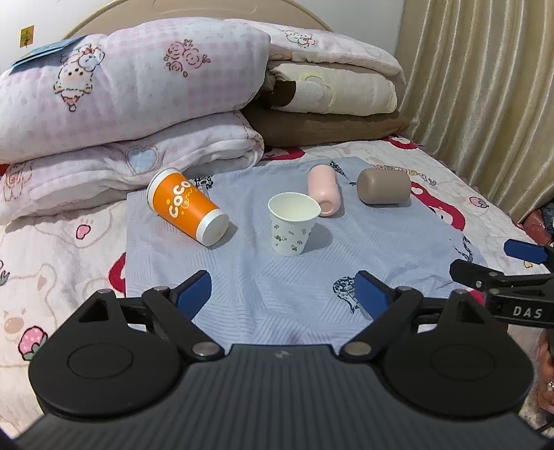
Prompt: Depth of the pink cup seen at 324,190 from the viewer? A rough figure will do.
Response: 46 cm

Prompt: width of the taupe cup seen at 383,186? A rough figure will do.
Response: 8 cm

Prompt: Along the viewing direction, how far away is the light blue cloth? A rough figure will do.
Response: 35 cm

